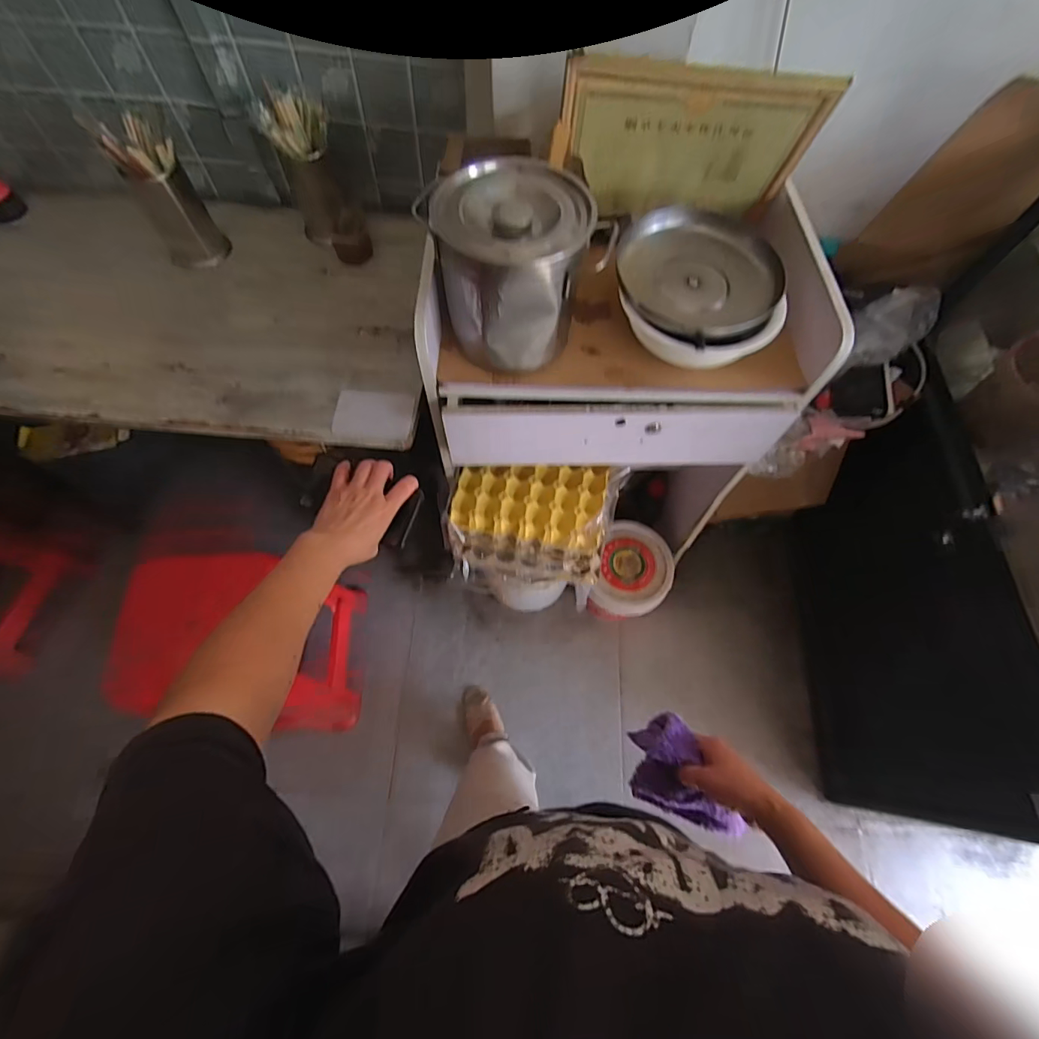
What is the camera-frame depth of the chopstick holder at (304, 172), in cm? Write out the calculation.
Edge pixels: (265, 83), (335, 230)
Actual span across the view: about 31.0 cm
Apparent span = sqrt((335 - 265)^2 + (230 - 83)^2) = 163 px
Focal length: about 460 px
Distance = focal length * actual span / apparent span = 460 * 31.0 / 163 = 87.5 cm
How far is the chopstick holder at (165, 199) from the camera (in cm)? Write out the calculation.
Edge pixels: (120, 115), (216, 265)
Actual span across the view: about 32.9 cm
Apparent span = sqrt((216 - 120)^2 + (265 - 115)^2) = 178 px
Distance = focal length * actual span / apparent span = 460 * 32.9 / 178 = 85.0 cm
